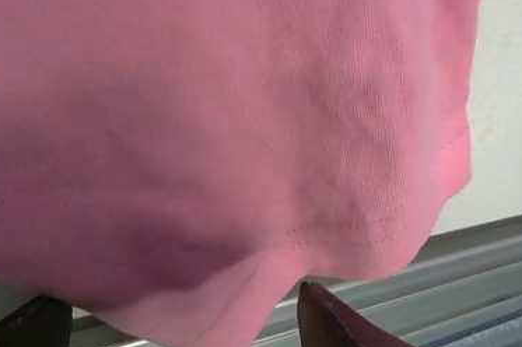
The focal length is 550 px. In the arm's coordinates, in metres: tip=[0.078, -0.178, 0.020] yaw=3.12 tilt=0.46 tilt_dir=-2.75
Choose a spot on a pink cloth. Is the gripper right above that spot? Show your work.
Pink cloth: pixel (151, 91)
Spot straight below the gripper: (172, 268)
Offset right in the picture ≈ -0.002 m
Offset up in the picture ≈ 0.054 m
Picture right, in the arm's axes = (cos(yaw), sin(yaw)) = (cos(3.12), sin(3.12)) = (-1.000, 0.022)
Picture up, in the arm's axes = (-sin(yaw), cos(yaw)) = (-0.022, -1.000)
Move = offset right × picture right + offset up × picture up = -0.002 × (-1.000, 0.022) + 0.054 × (-0.022, -1.000) = (0.001, -0.054) m
New position = tip + move = (0.078, -0.178) + (0.001, -0.054) = (0.079, -0.232) m
Length of the move = √(0.001² + (-0.054)²) = 0.054 m
Lined up (within 0.02 m)? 0.054 ≥ 0.02, so no
